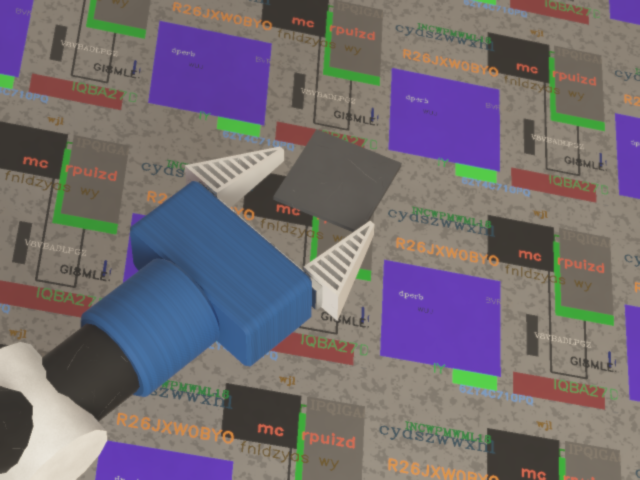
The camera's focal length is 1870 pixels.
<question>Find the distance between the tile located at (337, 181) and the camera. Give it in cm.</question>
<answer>about 126 centimeters</answer>
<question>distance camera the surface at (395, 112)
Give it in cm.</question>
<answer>about 153 centimeters</answer>
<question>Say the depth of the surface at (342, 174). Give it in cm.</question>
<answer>about 126 centimeters</answer>
